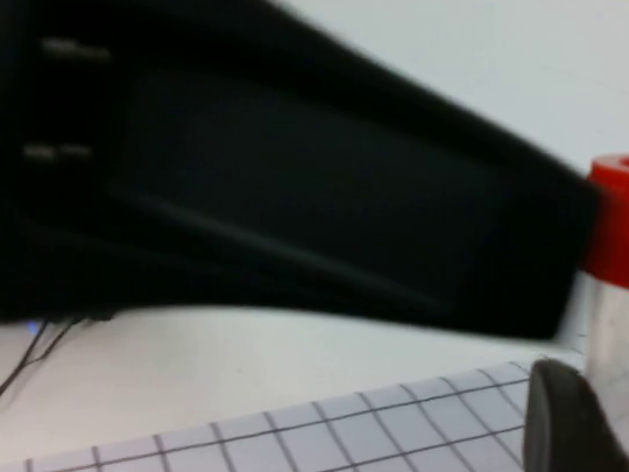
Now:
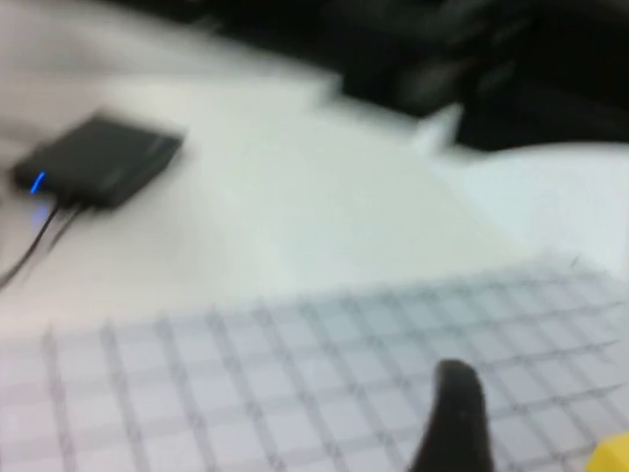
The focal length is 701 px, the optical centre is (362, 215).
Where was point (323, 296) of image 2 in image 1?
[339, 397]
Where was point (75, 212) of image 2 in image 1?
[65, 321]
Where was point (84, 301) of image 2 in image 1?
[72, 419]
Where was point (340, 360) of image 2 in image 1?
[363, 471]
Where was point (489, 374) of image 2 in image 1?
on the gripper
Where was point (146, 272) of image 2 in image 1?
[141, 382]
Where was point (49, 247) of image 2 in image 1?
[35, 361]
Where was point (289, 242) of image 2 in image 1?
[298, 339]
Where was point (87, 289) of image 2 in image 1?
[76, 406]
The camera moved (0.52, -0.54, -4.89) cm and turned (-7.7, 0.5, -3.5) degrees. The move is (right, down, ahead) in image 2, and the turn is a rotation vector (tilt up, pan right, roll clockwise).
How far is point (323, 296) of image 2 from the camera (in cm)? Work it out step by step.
In image 1: (339, 397)
Lens distortion: small
Corrected for the turn = (339, 397) rotated by (7.7, -0.5, 3.5) degrees = (326, 298)
Parallax in x = 326 - 323 = 3 px, too small to triangulate
Estimated depth: about 63.6 cm
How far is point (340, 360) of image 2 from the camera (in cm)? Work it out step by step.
In image 1: (363, 471)
Lens distortion: small
Corrected for the turn = (363, 471) rotated by (7.7, -0.5, 3.5) degrees = (345, 368)
Parallax in y = 368 - 360 = 8 px, too small to triangulate
Estimated depth: about 56.5 cm
